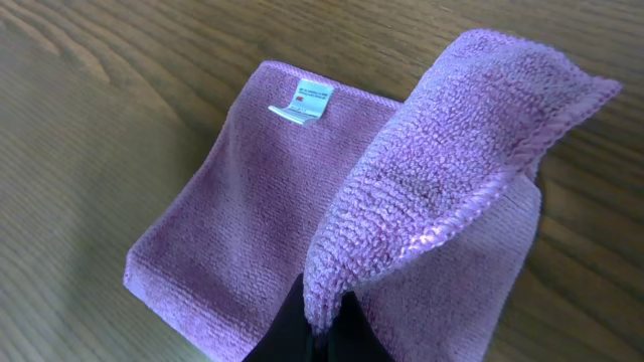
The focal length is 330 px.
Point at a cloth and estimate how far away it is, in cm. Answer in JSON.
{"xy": [367, 185], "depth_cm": 9.8}
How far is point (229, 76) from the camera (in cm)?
21.1
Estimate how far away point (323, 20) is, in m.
0.207
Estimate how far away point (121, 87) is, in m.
0.227
